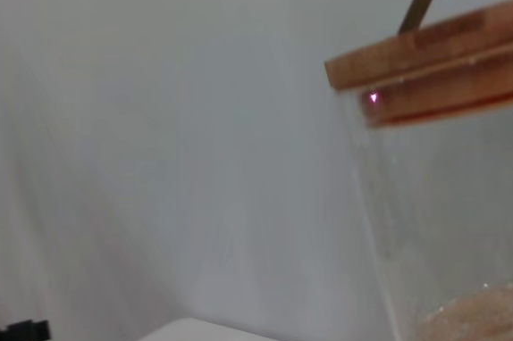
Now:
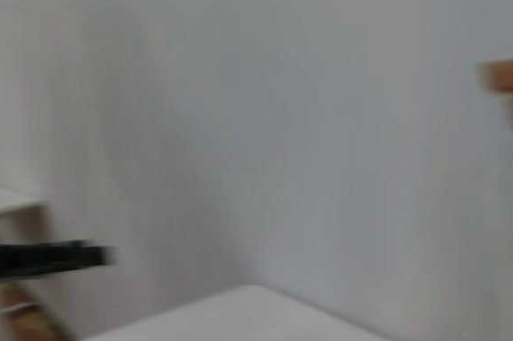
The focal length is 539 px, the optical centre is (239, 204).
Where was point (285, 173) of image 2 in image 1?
[195, 202]
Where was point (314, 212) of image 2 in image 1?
[230, 236]
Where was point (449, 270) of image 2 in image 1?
[366, 272]
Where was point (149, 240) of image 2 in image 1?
[80, 294]
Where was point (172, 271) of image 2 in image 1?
[109, 323]
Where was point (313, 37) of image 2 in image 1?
[189, 60]
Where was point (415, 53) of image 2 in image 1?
[286, 61]
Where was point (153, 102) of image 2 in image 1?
[53, 151]
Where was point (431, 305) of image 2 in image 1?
[358, 310]
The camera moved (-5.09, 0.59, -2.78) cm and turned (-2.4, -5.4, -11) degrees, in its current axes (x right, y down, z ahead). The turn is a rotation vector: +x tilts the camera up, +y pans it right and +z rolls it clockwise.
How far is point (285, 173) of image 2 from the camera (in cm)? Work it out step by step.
In image 1: (195, 202)
Lens distortion: small
Without the rotation = (195, 202) rotated by (2.4, 5.4, 11) degrees = (249, 176)
Disparity in x = 249 − 285 = -36 px
Pixels from centre = 249 − 239 = 10 px
Depth = (focal length × move right − pixels from centre × move ahead) ÷ disparity = (539 × (-5.09) − 10 × (-2.78)) ÷ (-36) = (-2743.51 − (-27.8)) ÷ (-36) = -2715.71 ÷ (-36) = 75.4 cm
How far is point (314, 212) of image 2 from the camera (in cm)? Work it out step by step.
In image 1: (230, 236)
Lens distortion: small
Without the rotation = (230, 236) rotated by (2.4, 5.4, 11) degrees = (277, 216)
Disparity in x = 277 − 314 = -37 px
Pixels from centre = 277 − 239 = 38 px
Depth = (focal length × move right − pixels from centre × move ahead) ÷ disparity = (539 × (-5.09) − 38 × (-2.78)) ÷ (-37) = (-2743.51 − (-105.64)) ÷ (-37) = -2637.87 ÷ (-37) = 71.3 cm
